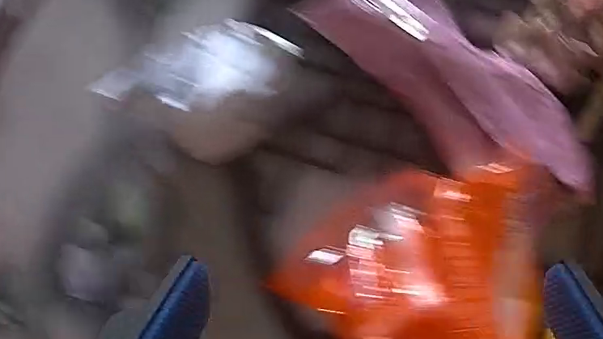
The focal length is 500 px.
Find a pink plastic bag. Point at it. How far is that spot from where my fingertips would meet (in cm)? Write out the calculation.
Where the fingertips would meet: pixel (381, 271), depth ~ 12.9 cm
Pink plastic bag: pixel (477, 99), depth ~ 20.4 cm
Ahead = object depth - fingertip depth = 20.4 - 12.9 = 7.5 cm
Right of the fingertips ~ 4.0 cm
Down from the fingertips ~ -5.1 cm
Distance = sqrt(ahead**2 + right**2 + down**2) = sqrt(7.5**2 + 4.0**2 + (-5.1)**2) = 9.9 cm
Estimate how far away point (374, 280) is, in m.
0.180
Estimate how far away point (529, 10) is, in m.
0.258
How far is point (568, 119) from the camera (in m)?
0.211
